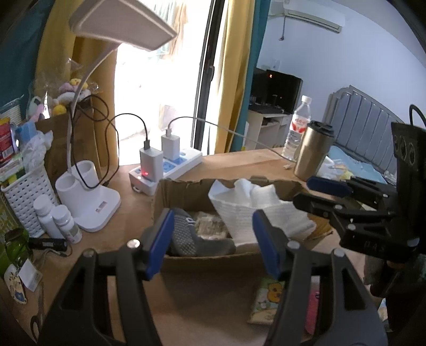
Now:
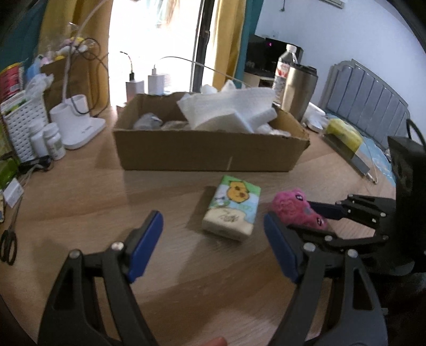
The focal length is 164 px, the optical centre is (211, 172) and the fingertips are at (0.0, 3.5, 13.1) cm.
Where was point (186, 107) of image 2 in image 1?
[225, 213]
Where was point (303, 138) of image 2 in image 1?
[328, 232]
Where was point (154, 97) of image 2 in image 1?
[180, 184]
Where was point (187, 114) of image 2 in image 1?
[225, 218]
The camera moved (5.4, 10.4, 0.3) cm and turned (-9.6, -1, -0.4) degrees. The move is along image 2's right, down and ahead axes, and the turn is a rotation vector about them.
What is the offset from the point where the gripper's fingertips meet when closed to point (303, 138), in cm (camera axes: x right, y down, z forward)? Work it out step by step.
In image 1: (328, 232)
Lens distortion: too large to triangulate
Depth by eye ≈ 21.1 cm
Right of the camera ≈ 13.6 cm
Down from the camera ≈ -5.0 cm
Offset = (right, down, depth) - fingertips = (13.6, -5.0, 21.1) - (0.0, 3.5, 13.1) = (13.6, -8.5, 8.0) cm
Would the fingertips close on that exact spot? no
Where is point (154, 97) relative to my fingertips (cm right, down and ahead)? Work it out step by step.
In image 1: (180, 184)
Lens distortion: too large to triangulate
Depth by eye ≈ 24.6 cm
Right of the camera ≈ -9.7 cm
Down from the camera ≈ -12.7 cm
Offset = (right, down, depth) - fingertips = (-9.7, -12.7, 24.6) - (0.0, 3.5, 13.1) = (-9.7, -16.2, 11.5) cm
Would the fingertips close on that exact spot? no
